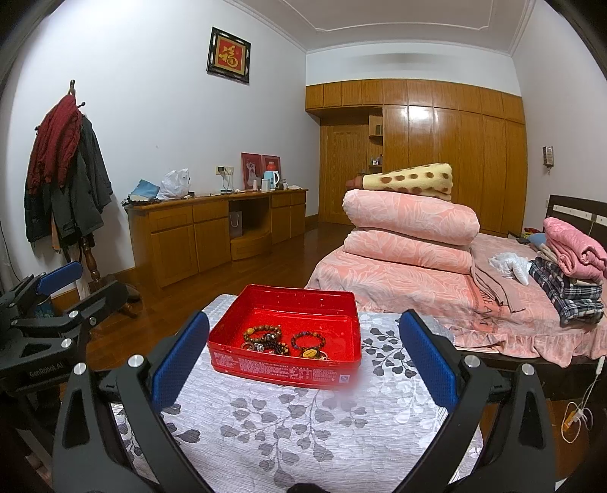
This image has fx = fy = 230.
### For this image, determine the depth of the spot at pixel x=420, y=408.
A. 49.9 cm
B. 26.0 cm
B. 26.0 cm

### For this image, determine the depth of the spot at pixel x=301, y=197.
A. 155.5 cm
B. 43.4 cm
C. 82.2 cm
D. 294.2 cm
D. 294.2 cm

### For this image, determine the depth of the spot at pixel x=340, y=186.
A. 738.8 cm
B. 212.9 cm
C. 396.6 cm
C. 396.6 cm

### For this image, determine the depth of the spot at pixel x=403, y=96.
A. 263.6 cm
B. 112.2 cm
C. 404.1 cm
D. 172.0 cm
A. 263.6 cm

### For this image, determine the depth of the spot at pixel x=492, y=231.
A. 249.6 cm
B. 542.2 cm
A. 249.6 cm

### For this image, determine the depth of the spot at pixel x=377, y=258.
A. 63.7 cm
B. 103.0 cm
B. 103.0 cm

